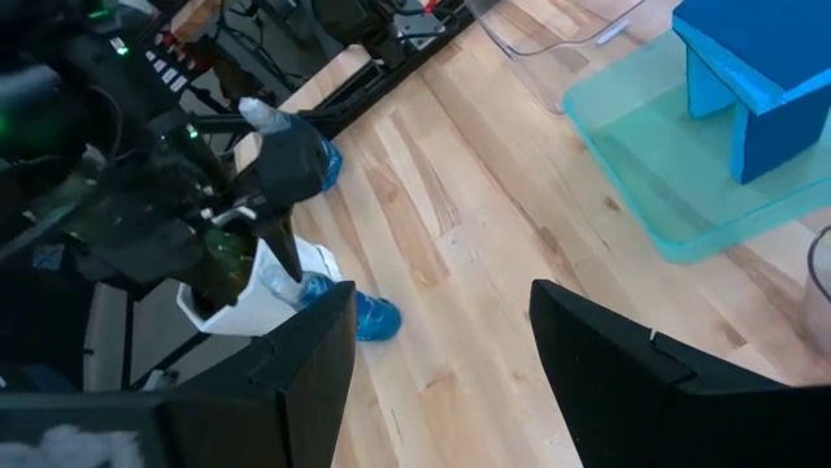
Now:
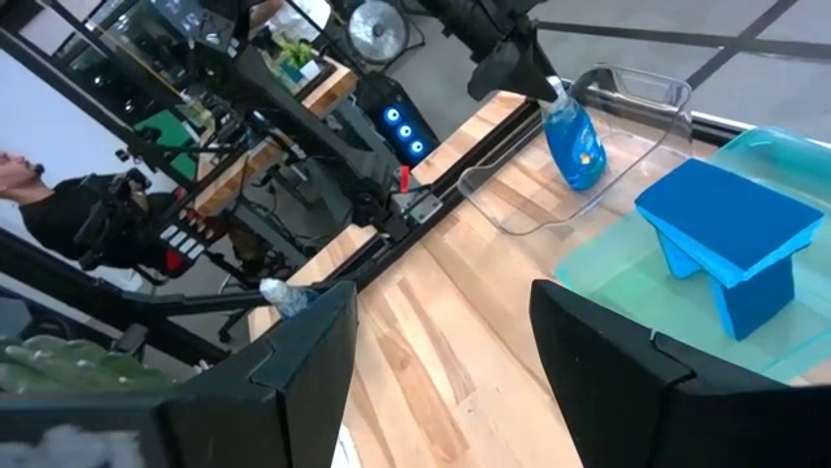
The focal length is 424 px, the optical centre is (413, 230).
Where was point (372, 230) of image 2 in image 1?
[365, 57]
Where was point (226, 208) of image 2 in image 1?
[207, 34]
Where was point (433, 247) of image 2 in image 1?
[430, 78]
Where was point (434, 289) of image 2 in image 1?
[428, 122]
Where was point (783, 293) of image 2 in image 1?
[810, 133]
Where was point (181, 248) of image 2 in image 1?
[161, 78]
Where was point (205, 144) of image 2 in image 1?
out of view
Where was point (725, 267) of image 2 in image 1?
[762, 89]
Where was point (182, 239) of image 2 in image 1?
[161, 69]
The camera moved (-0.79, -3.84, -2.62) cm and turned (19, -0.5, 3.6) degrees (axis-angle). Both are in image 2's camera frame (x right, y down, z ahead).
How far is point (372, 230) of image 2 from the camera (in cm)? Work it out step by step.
Match in image 1: (365, 57)
Lens distortion: small
Corrected for the turn = (365, 57) rotated by (-19, 0.5, -3.6) degrees = (366, 209)
Shift in y = 209 - 230 = -21 px
Pixels from centre = 209 - 230 = -21 px
Depth = (focal length * move down - pixels from centre * move ahead) / shift = (424 * (-3.84) - (-21) * (-2.62)) / (-21) = (-1628.16 - 55.02) / (-21) = -1683.18 / (-21) = 80.2 cm
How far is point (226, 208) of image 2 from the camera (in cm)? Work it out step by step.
Match in image 1: (207, 34)
Lens distortion: small
Corrected for the turn = (207, 34) rotated by (-19, 0.5, -3.6) degrees = (222, 199)
Shift in y = 199 - 208 = -9 px, too small to triangulate
Depth: about 161.5 cm
